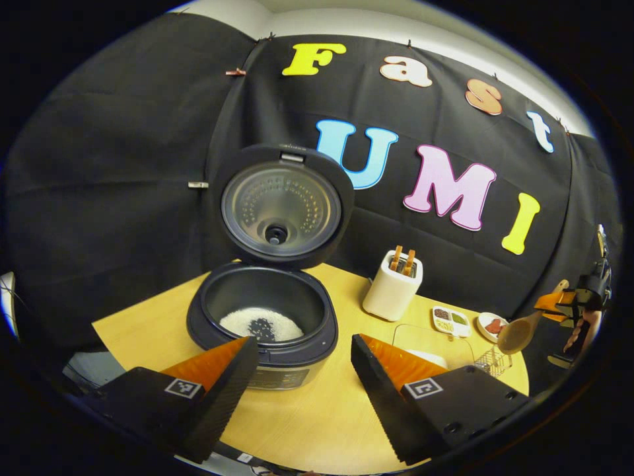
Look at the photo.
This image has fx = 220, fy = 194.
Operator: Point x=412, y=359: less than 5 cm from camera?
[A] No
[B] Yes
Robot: A
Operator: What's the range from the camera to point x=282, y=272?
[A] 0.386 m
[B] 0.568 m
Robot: A
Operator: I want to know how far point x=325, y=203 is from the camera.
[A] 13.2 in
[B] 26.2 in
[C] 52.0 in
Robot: A
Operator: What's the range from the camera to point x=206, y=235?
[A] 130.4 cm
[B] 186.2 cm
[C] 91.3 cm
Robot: C
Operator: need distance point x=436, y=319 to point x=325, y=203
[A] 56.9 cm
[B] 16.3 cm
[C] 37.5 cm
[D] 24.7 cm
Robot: A
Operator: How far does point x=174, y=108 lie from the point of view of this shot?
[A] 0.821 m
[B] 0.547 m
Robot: B
